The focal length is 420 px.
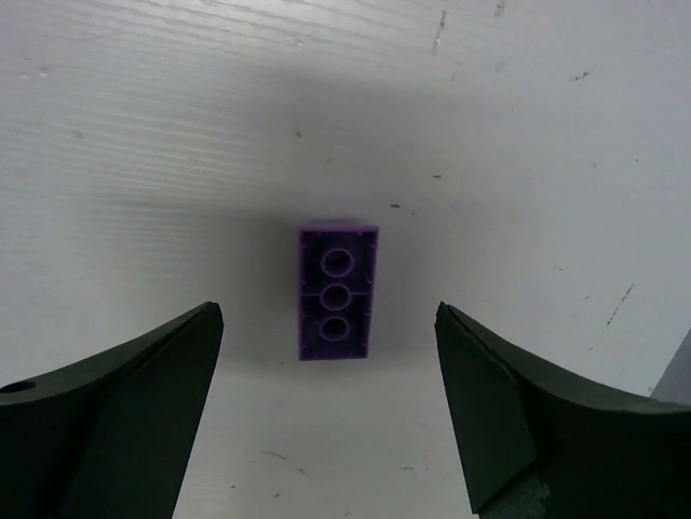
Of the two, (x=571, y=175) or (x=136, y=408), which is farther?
(x=571, y=175)

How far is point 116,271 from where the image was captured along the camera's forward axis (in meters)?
0.18

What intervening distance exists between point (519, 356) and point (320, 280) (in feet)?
0.31

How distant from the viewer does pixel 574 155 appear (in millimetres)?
187

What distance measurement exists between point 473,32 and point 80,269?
0.616 ft

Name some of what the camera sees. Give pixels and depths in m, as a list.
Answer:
- white table (539, 108): 0.176 m
- purple studded brick (337, 290): 0.178 m

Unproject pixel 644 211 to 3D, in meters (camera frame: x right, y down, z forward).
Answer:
(0.146, -0.027, 0.205)

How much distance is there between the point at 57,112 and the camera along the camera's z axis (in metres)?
0.15

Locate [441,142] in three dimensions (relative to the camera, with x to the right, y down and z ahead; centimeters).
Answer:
(4.0, -5.2, 17.7)

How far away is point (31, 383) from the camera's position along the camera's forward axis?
0.08m

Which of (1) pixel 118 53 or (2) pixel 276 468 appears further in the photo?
(2) pixel 276 468

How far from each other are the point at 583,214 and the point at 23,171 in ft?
0.79

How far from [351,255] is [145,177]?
8.8 cm

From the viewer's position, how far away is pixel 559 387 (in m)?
0.08

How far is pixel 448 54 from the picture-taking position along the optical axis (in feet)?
0.53

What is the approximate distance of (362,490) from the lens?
271 millimetres

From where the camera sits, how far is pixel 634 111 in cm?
18.2
